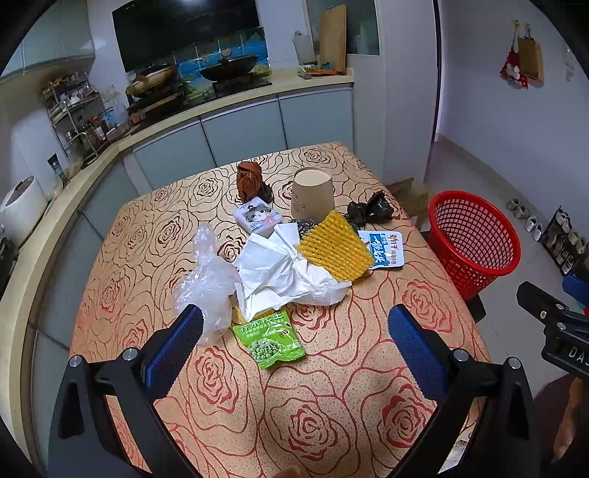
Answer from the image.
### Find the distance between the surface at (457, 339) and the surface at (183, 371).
0.326 m

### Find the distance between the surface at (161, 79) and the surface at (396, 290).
1.281 m

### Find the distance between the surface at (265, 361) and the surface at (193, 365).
0.101 m

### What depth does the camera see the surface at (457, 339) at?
0.196 m

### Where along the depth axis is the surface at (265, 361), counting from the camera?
0.198 m

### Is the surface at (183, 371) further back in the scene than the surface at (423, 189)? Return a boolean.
false

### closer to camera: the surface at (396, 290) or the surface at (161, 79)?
the surface at (396, 290)

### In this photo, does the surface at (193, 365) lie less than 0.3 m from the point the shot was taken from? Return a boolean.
true

